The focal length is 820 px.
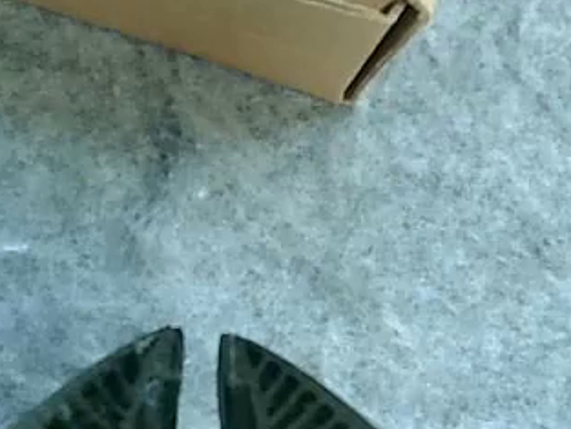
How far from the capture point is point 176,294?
150 mm

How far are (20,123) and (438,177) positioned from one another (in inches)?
3.27

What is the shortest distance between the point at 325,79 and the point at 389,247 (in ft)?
0.115

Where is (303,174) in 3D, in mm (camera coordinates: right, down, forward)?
(4, -8, 162)

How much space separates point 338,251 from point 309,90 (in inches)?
1.32

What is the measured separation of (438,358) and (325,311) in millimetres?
24

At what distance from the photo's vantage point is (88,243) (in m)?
0.150

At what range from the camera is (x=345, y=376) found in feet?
0.503

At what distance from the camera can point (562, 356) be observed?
0.164m

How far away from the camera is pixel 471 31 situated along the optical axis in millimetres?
180

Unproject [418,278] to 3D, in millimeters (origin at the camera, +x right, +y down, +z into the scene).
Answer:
(26, 12, 161)

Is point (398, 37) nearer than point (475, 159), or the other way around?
point (398, 37)

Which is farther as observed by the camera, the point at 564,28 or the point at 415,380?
the point at 564,28

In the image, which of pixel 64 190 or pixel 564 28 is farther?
pixel 564 28

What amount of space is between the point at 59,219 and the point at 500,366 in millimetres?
88

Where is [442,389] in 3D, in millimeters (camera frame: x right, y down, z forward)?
(30, 33, 157)

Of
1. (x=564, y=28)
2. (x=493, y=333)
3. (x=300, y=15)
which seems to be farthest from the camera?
(x=564, y=28)

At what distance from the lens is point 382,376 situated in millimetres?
155

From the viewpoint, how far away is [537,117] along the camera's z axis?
0.177 metres

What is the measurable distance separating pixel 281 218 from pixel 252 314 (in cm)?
2.0

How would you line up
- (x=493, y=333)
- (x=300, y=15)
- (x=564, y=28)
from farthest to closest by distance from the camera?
(x=564, y=28) → (x=493, y=333) → (x=300, y=15)

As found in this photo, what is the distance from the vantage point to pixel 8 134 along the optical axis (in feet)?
0.500

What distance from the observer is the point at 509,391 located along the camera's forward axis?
16.0 cm
